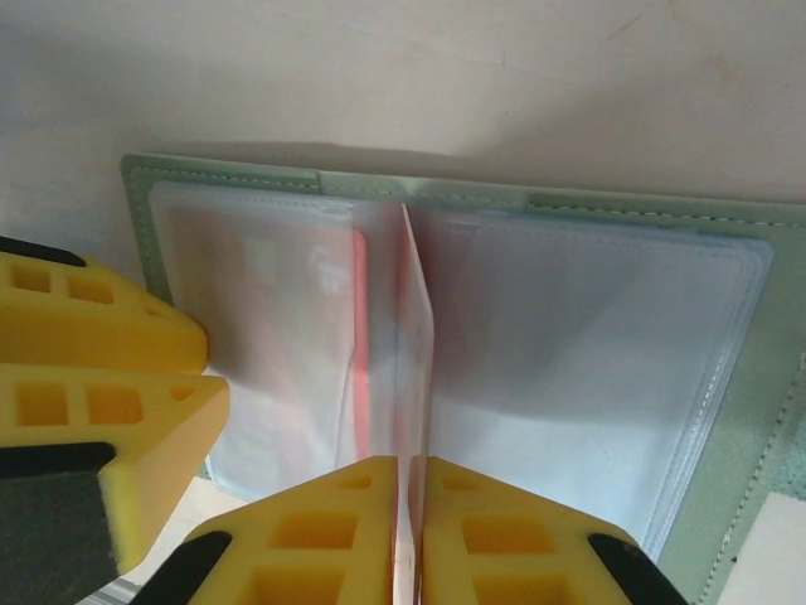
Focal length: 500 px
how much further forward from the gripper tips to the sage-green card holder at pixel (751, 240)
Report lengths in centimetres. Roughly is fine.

2 cm in the pointing direction.

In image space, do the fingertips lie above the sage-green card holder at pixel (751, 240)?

No.

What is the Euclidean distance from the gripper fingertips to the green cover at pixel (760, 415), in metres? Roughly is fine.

That's about 0.08 m.

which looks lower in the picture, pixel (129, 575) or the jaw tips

In the picture, pixel (129, 575) appears lower than the jaw tips.

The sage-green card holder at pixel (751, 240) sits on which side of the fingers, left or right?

I'm going with right.

